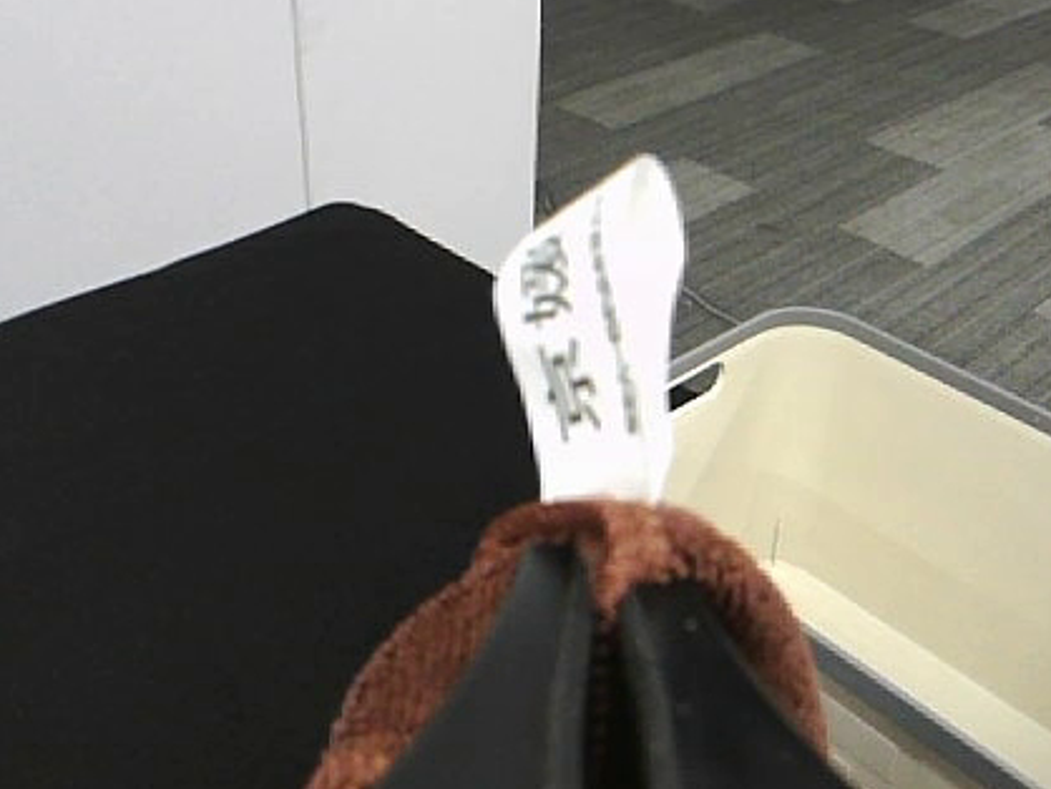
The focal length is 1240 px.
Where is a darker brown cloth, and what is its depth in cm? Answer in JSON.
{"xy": [632, 544], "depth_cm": 11.0}
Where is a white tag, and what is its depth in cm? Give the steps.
Location: (587, 287)
Edges: (501, 327), (670, 327)
Apparent size = 670 - 501 = 169 px
True size: about 1.9 cm
Distance from the camera = focal length * true size / apparent size = 1240 * 1.9 / 169 = 13.9 cm
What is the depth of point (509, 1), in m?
1.541
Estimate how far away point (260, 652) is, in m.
0.811
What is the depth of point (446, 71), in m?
1.492
